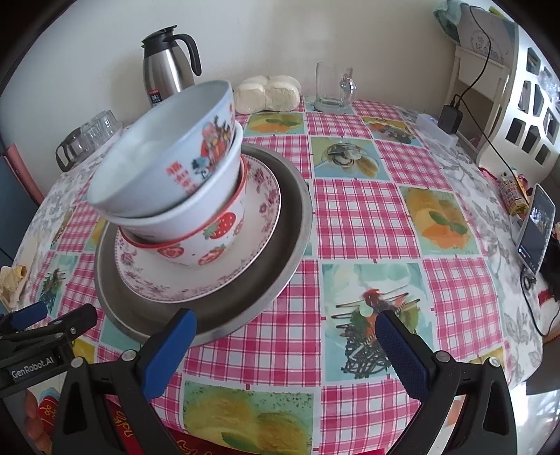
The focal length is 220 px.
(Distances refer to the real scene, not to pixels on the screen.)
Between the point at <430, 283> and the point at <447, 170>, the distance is 26.3 centimetres.
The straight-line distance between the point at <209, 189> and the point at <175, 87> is 47.9 centimetres.
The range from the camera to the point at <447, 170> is 30.3 centimetres.
